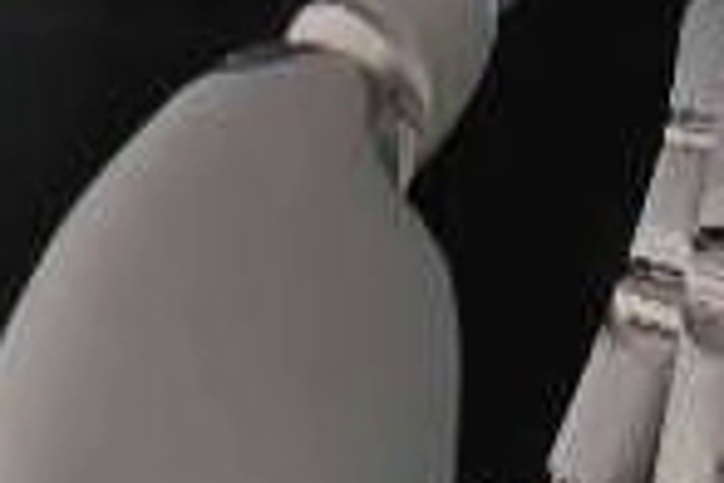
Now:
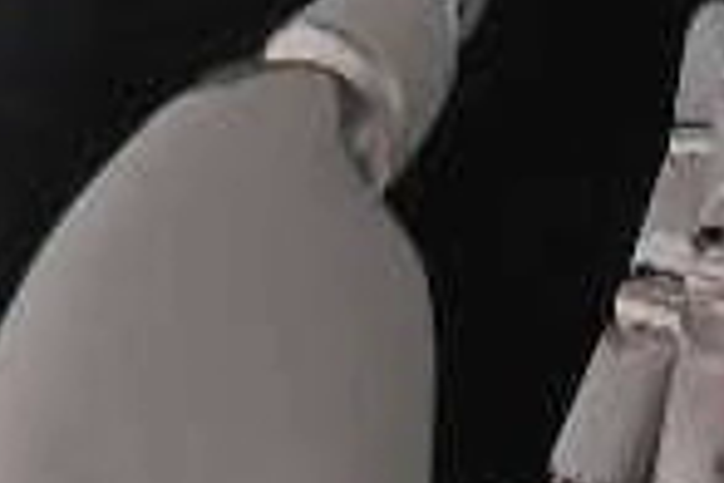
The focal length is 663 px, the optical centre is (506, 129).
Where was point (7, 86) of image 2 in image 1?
[52, 6]
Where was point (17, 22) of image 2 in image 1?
out of view
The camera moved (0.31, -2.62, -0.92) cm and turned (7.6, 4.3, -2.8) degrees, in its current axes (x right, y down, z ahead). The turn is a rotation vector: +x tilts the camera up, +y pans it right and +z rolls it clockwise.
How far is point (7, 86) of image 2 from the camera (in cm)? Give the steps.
Match in image 1: (52, 6)
Lens distortion: too large to triangulate
Depth by eye ≈ 107.1 cm
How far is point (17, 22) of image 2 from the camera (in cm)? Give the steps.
Match in image 1: out of view, so can't triangulate
Depth by eye ≈ 115.1 cm
